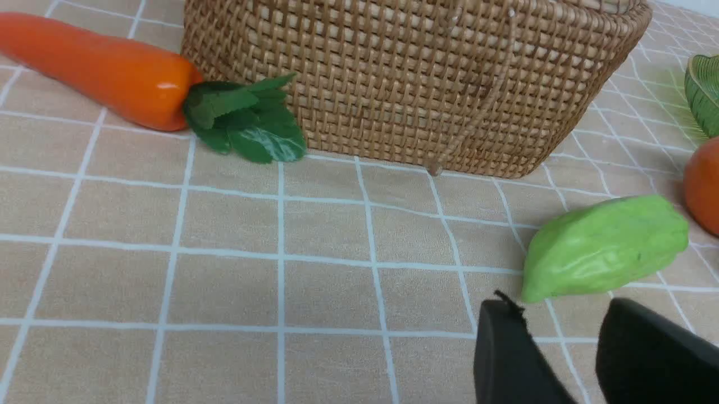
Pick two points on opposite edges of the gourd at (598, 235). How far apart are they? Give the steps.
Physical size: about 4.6 cm
Opposite edges: (591, 206), (612, 290)
Apparent size = sqrt((612 - 591)^2 + (290 - 206)^2) = 87 px
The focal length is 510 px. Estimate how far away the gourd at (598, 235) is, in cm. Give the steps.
Depth = focal length * physical size / apparent size = 510 * 4.6 / 87 = 27.0 cm
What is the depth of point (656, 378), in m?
0.09
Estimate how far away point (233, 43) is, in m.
0.27
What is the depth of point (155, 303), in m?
0.21
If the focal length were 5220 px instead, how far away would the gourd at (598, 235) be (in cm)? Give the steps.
Depth = focal length * physical size / apparent size = 5220 * 4.6 / 87 = 276.0 cm
